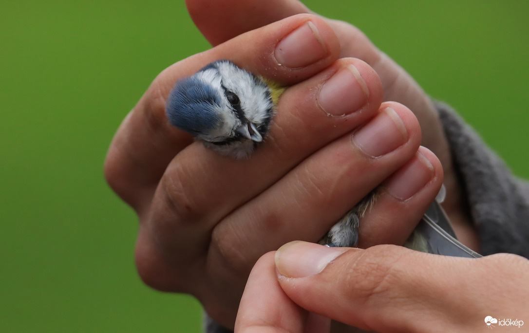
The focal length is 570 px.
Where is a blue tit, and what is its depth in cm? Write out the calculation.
Pixel: (246, 125)
Edge pixels: (178, 81), (463, 254)
Size in the image = √((463 − 178)² + (254 − 81)²) = 333 px
Physical size ≈ 7.7 cm
Depth = focal length × physical size / size in the image = 570 × 7.7 / 333 = 13.2 cm
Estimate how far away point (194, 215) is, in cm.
14.0
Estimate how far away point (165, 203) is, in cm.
14.3
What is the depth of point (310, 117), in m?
0.126
